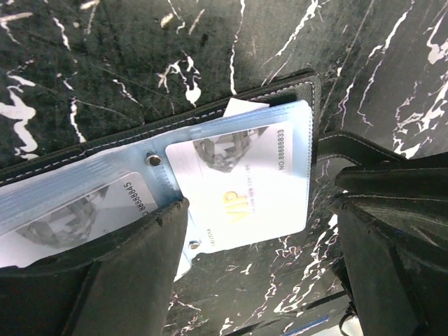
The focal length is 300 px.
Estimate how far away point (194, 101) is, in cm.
11.9
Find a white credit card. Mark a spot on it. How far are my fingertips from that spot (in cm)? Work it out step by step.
Where the fingertips would meet: pixel (260, 207), depth ≈ 14.9 cm
White credit card: pixel (232, 168), depth ≈ 14.2 cm
Ahead = object depth − fingertip depth = 14.2 − 14.9 = -0.7 cm
Right of the fingertips ≈ -1.3 cm
Down from the fingertips ≈ -1.9 cm
Distance = √(ahead² + right² + down²) = √((-0.7)² + (-1.3)² + (-1.9)²) = 2.4 cm
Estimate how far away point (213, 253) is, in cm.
20.1
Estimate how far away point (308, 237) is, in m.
0.25
